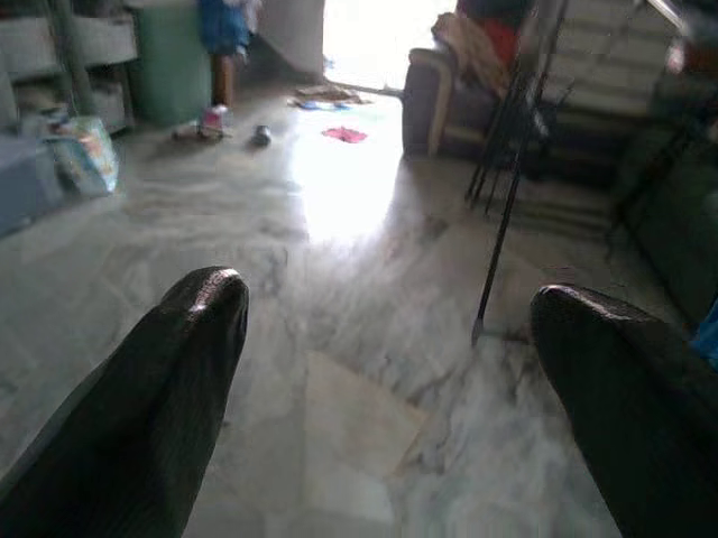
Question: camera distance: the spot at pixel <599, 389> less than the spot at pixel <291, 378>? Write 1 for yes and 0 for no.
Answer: 1

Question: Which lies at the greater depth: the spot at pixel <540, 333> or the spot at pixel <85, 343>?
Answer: spot at pixel <85, 343>

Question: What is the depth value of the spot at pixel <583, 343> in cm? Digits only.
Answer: 8.4

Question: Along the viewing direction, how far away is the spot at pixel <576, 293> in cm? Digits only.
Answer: 9.0

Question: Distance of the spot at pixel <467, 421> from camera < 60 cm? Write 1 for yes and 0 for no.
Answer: 0

